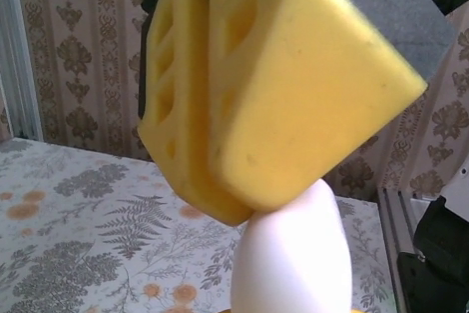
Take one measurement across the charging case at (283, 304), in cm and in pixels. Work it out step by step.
Actual size: about 2.0 cm
Endpoints: (231, 304), (351, 304)
Size in the image = 351 - 231 = 120 px
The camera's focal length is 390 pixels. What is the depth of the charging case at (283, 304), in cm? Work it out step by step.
Depth = focal length * actual size / size in the image = 390 * 2.0 / 120 = 6.5 cm
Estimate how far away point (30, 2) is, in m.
0.689
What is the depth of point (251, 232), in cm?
6.8
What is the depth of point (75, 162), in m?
0.694
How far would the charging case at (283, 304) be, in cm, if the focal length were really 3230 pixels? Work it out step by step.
Depth = focal length * actual size / size in the image = 3230 * 2.0 / 120 = 53.8 cm
